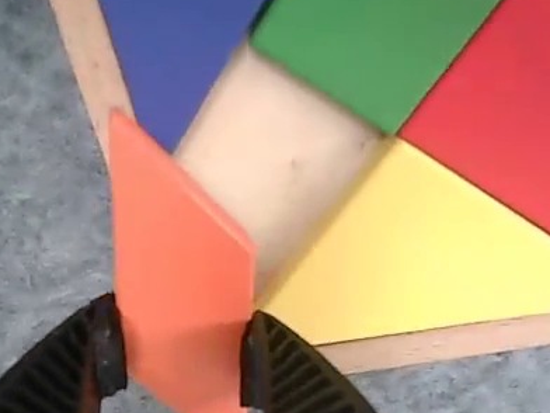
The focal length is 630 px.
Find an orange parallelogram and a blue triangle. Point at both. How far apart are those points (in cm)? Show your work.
Orange parallelogram: at (178, 297), depth ≈ 12.9 cm
Blue triangle: at (188, 2), depth ≈ 13.2 cm
Gap across the image ≈ 6.1 cm
Depth gap = 13.2 - 12.9 = 0.3 cm
Straight-line distance = √(gap across the image² + depth gap²) = √(6.1² + 0.3²) = 6.1 cm
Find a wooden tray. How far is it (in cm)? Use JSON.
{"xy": [84, 31], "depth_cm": 13.6}
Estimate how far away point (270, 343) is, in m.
0.12
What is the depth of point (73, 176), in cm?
15.6
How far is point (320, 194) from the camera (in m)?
0.15
